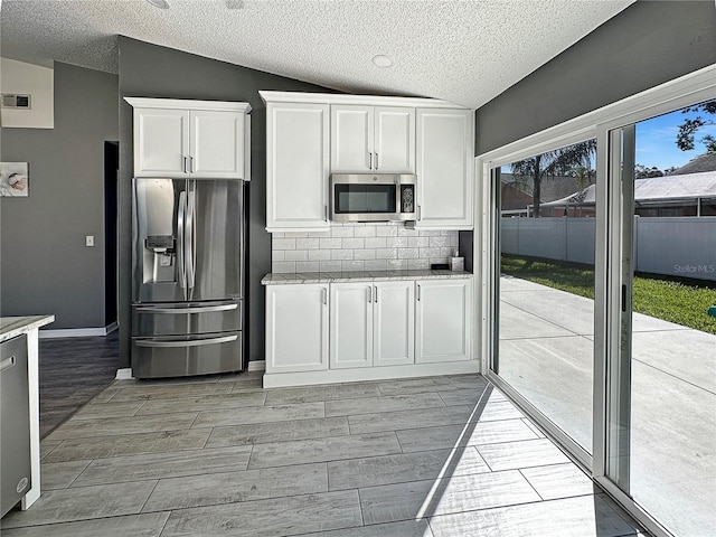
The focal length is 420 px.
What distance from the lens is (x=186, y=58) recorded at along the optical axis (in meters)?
3.79

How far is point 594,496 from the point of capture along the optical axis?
6.91 feet

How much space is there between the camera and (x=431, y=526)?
75.0 inches

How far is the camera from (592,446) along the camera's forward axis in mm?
2352

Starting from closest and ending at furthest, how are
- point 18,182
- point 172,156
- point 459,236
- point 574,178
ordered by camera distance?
point 574,178 → point 172,156 → point 459,236 → point 18,182

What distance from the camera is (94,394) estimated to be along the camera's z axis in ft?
11.2

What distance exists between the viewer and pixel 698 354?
1.74 m

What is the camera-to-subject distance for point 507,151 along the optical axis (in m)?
3.33

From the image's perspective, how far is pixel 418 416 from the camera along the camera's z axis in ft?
9.80

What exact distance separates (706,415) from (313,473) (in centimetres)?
186

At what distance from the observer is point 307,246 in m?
4.03

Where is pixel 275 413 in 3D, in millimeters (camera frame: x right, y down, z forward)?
(-604, 1064, 3064)

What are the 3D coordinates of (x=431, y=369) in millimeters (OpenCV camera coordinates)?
(664, 918, 3783)

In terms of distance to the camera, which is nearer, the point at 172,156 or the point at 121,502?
the point at 121,502

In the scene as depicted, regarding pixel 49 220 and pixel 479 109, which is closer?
pixel 479 109

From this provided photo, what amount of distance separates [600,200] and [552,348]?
116cm

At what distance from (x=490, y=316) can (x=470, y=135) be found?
166 cm

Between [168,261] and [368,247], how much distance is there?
182 centimetres

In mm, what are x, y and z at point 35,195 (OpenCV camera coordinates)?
(-3906, -887, 5051)

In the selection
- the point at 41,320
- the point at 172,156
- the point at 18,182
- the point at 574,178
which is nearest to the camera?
the point at 41,320

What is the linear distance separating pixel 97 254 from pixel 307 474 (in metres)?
4.36

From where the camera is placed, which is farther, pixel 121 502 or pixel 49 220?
pixel 49 220

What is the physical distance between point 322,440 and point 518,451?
3.96 feet
